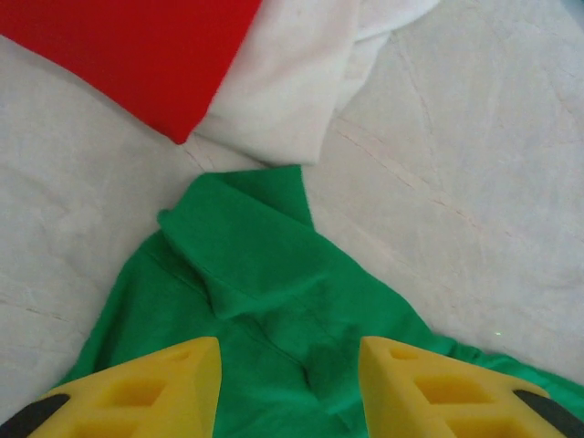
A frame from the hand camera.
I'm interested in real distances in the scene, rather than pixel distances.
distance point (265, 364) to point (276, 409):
23 mm
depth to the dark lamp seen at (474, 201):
dark lamp not visible
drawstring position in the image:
not visible
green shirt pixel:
(275, 301)
